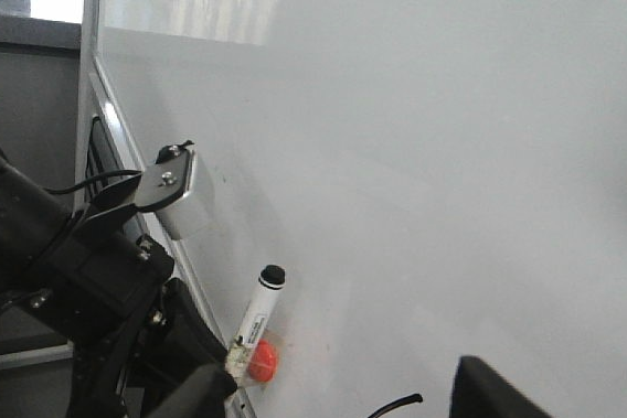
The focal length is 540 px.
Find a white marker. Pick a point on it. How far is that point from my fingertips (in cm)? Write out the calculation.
Where the fingertips would meet: at (346, 399), depth ≈ 11.7 cm
White marker: at (271, 281), depth ≈ 32.4 cm
Ahead = object depth - fingertip depth = 32.4 - 11.7 = 20.7 cm
Right of the fingertips ≈ -4.4 cm
Down from the fingertips ≈ -1.5 cm
Total distance = √(ahead² + right² + down²) = √(20.7² + (-4.4)² + (-1.5)²) = 21.2 cm
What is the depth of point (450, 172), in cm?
22.7
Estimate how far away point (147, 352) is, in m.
0.301
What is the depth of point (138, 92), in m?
0.609
